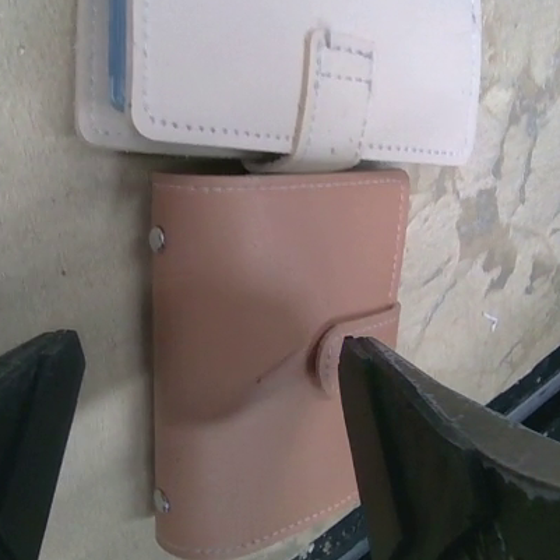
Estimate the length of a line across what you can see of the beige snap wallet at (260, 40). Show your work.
Physical size ≈ 10.7 cm
Edge pixels: (78, 40), (479, 40)
Size in the image = 479 - 78 = 401 px
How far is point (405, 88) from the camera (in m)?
0.152
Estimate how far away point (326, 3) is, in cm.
13.6
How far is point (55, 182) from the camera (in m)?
0.143
